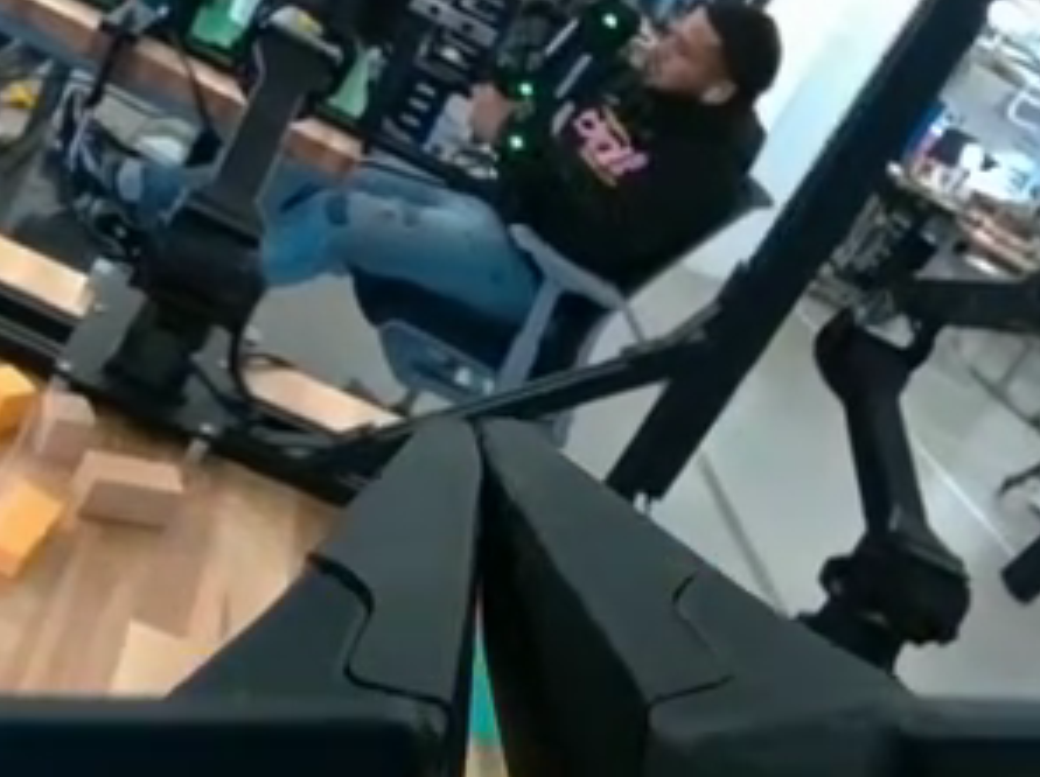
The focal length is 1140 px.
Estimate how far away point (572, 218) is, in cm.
202.4
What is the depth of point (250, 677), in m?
0.061
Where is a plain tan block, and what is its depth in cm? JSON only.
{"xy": [127, 484], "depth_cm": 70.2}
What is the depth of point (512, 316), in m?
2.193
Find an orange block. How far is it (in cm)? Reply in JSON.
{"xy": [26, 512], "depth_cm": 65.5}
